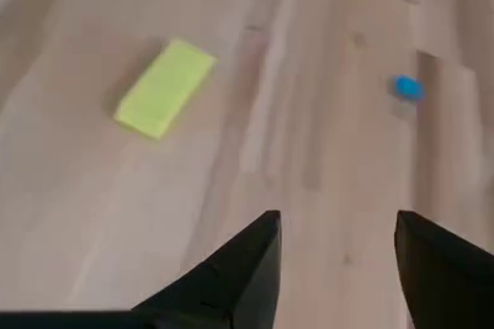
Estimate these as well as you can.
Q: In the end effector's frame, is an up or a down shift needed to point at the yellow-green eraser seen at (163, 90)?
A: Move up.
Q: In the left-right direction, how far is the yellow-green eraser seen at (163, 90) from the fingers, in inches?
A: My estimate is 2.9 in left.
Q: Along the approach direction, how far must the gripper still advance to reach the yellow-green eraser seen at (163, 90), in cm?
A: Roughly 7.8 cm.
